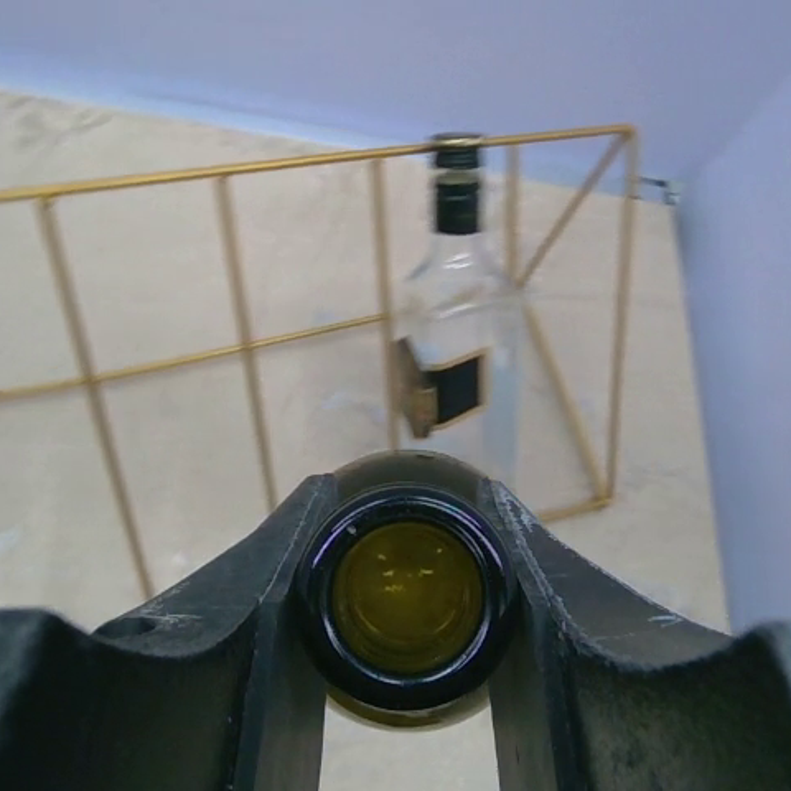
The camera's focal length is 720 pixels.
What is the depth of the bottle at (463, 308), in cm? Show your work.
Real size ≈ 7.2 cm
Edge pixels: (397, 306), (519, 310)
Size in the image = sqrt((519 - 397)^2 + (310 - 306)^2) = 122 px
Depth = focal length * real size / size in the image = 720 * 7.2 / 122 = 42.5 cm
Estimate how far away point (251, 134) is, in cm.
63.0
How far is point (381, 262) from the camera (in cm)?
57.5
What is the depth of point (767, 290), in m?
0.601
